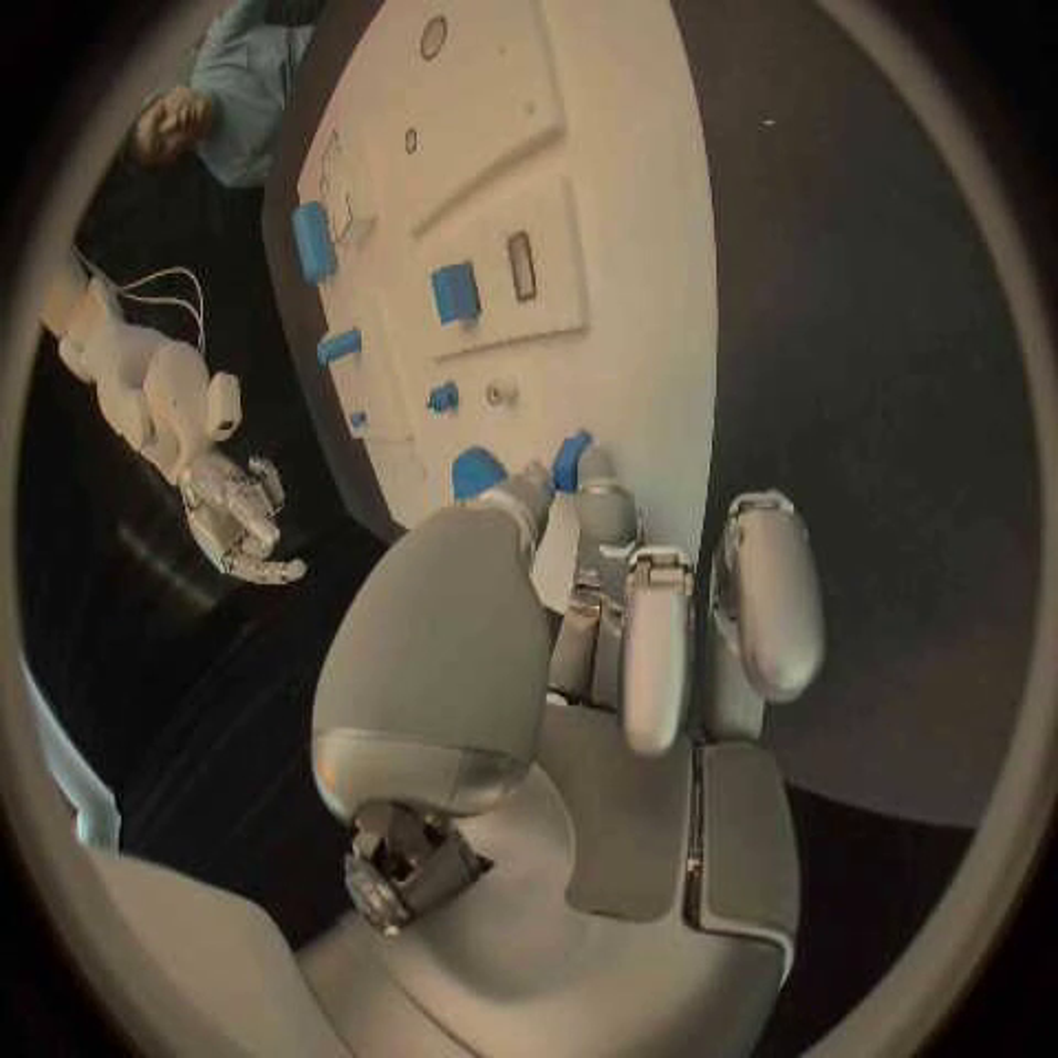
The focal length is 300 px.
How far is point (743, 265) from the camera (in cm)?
7.3
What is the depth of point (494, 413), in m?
0.186
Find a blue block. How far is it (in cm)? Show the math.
Location: (452, 285)
Edge pixels: (450, 265), (460, 319)
Size in the image = sqrt((460 - 450)^2 + (319 - 265)^2) = 55 px
True size: about 2.4 cm
Distance from the camera = focal length * true size / size in the image = 300 * 2.4 / 55 = 13.1 cm
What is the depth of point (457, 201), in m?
0.119
